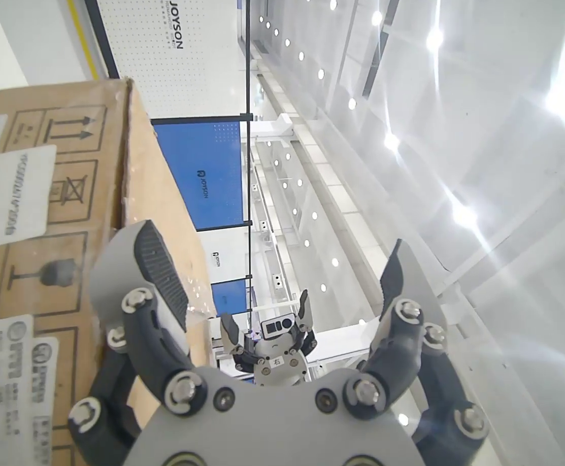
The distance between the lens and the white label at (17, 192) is 10cm.
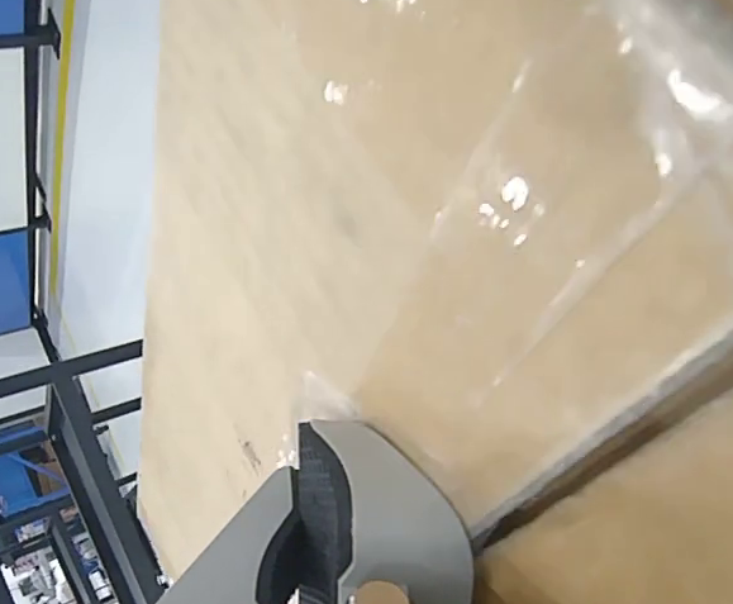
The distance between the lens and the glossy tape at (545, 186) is 7cm.
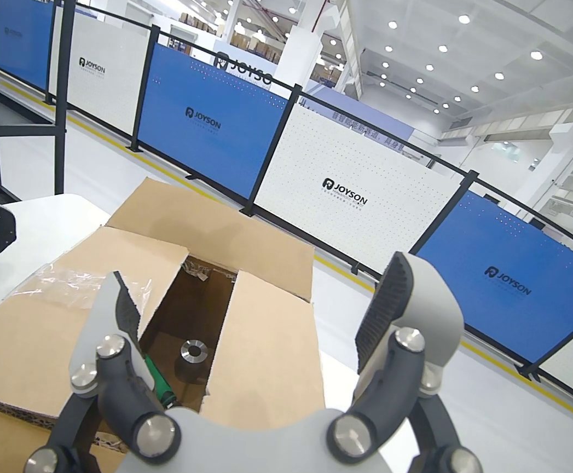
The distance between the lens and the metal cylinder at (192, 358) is 34cm.
